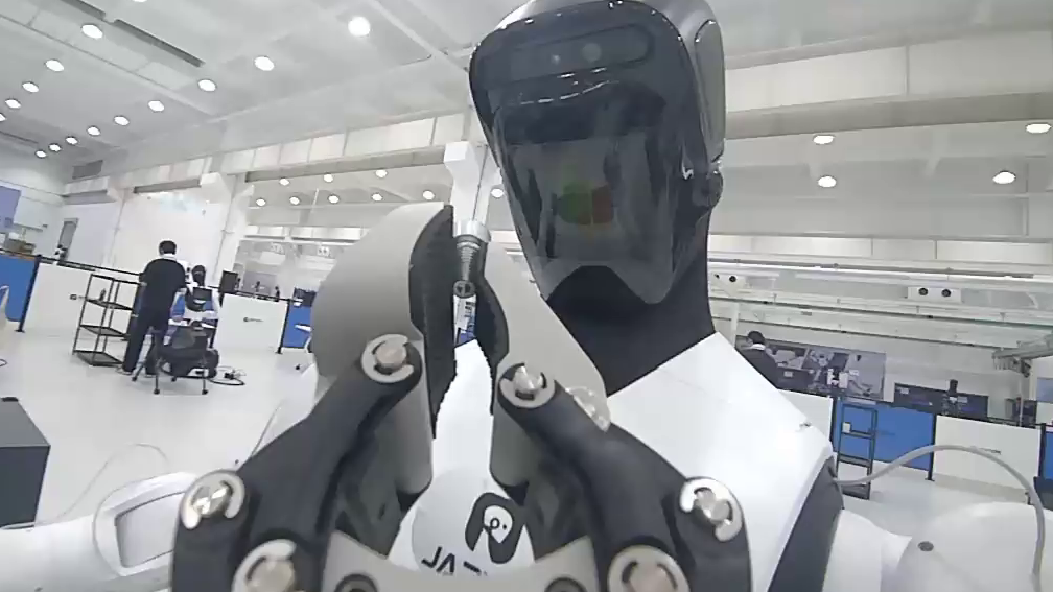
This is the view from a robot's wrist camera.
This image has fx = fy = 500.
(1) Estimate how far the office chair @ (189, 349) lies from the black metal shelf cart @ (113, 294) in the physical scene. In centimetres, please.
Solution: 150.0 centimeters.
